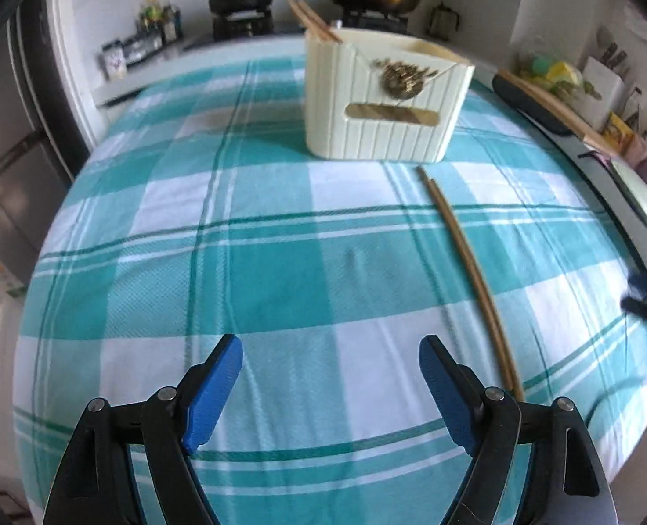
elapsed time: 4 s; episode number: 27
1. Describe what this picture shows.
A two-fingered gripper with blue pads reaches over a checked cloth in a kitchen, where a pair of wooden chopsticks lies in front of a cream box.
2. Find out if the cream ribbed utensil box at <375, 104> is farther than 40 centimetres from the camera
no
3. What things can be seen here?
A checked tablecloth, wooden chopsticks, a cream ribbed box, black gripper fingers, a stove and assorted kitchen items.
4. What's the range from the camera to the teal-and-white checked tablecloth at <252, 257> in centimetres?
about 19.8 centimetres
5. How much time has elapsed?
4 s
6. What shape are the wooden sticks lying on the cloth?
Long and thin
